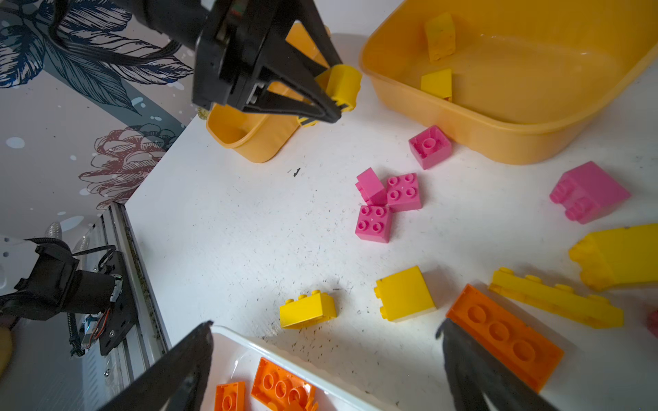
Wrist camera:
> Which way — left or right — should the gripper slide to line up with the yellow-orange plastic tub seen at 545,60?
Right.
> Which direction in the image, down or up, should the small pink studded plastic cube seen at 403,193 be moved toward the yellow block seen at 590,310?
Down.
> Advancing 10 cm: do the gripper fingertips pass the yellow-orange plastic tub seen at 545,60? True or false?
False.
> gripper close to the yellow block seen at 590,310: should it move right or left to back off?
Left.
